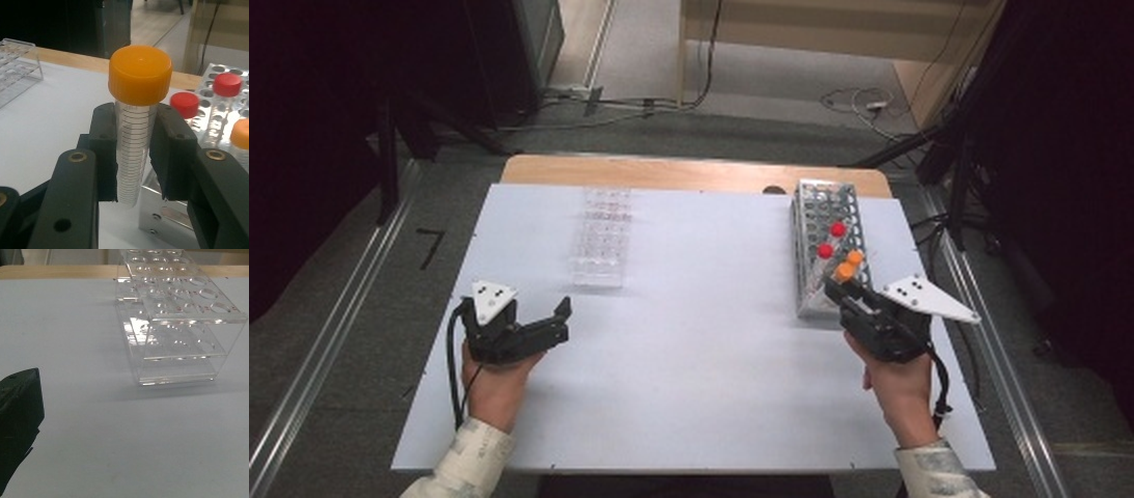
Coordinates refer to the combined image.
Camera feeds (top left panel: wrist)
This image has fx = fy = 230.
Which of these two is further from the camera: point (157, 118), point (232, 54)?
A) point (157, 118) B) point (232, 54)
B
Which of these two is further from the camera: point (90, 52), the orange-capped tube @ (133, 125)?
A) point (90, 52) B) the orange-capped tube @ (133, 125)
A
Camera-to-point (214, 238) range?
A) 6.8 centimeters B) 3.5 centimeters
A
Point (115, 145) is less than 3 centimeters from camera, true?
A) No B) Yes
A
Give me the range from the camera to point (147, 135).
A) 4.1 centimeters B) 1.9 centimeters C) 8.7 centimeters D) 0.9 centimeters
C
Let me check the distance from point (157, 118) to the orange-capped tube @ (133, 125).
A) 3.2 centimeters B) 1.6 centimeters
B
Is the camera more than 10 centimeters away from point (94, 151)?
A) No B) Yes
A
